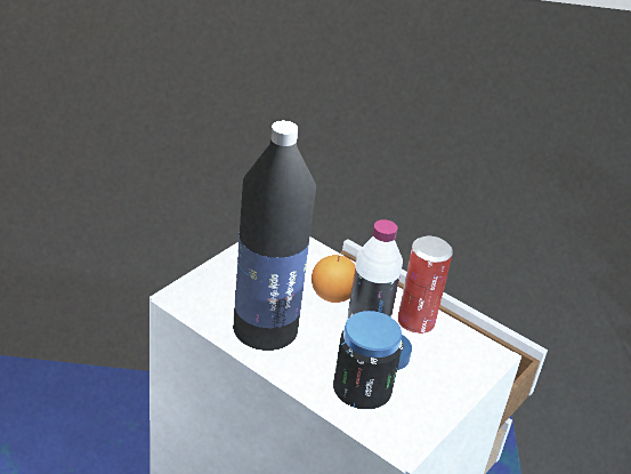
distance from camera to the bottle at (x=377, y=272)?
Approx. 1.18 metres.
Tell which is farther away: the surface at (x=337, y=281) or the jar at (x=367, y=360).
The surface at (x=337, y=281).
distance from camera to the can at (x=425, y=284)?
Approx. 1.21 metres.
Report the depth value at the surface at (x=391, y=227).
Approx. 1.17 metres.
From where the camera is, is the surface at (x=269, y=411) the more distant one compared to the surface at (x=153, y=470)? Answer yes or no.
No.
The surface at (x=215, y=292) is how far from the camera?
Approx. 1.30 metres.
